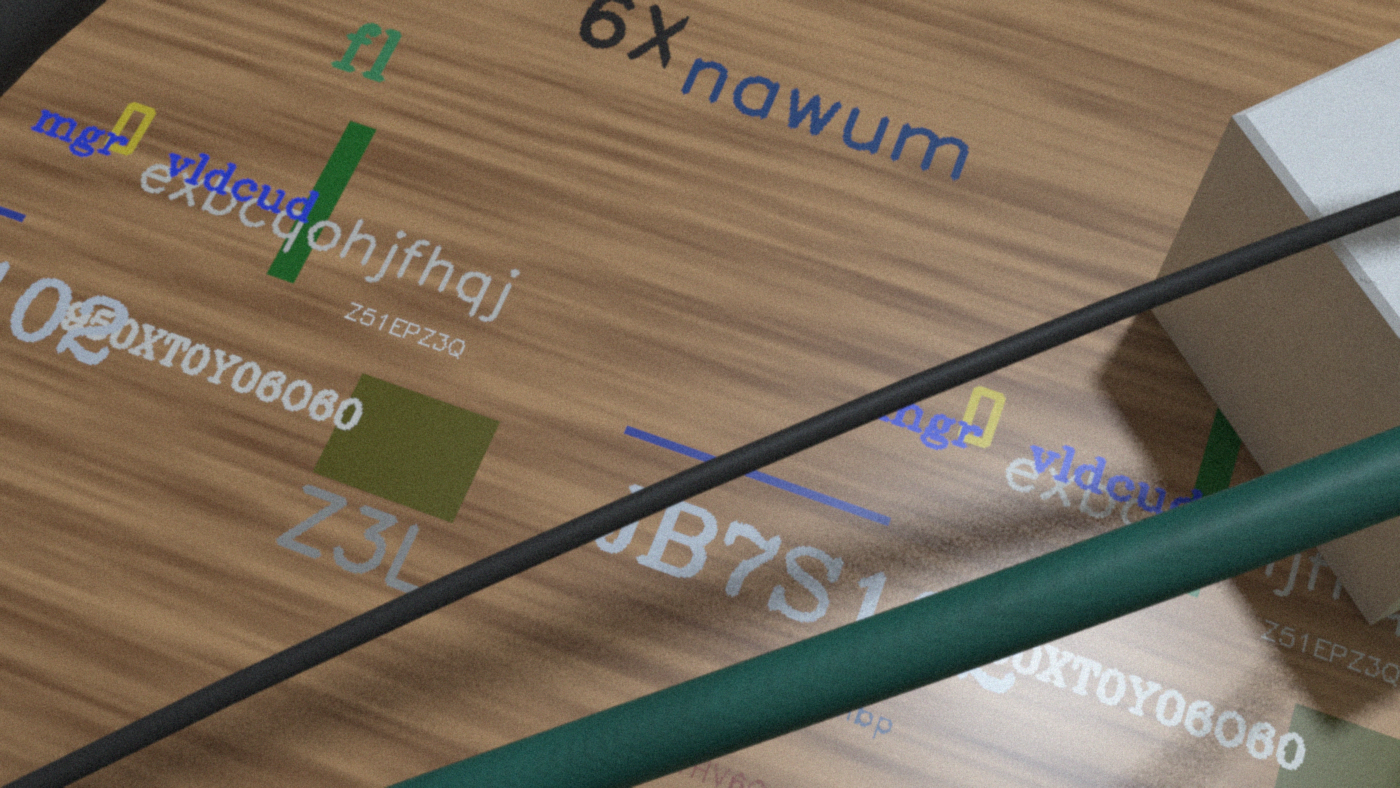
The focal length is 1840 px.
As for point (x=1035, y=668) and point (x=1215, y=551), the farther away is point (x=1035, y=668).
As for point (x=484, y=127) and point (x=1303, y=351), the farther away is point (x=484, y=127).
As for point (x=1317, y=114) and point (x=927, y=609), the farther away is point (x=1317, y=114).
From the lens, point (x=1269, y=416) is about 485 millimetres away.
The segment joining point (x=927, y=609) and point (x=1035, y=668) has a length of 262 millimetres.
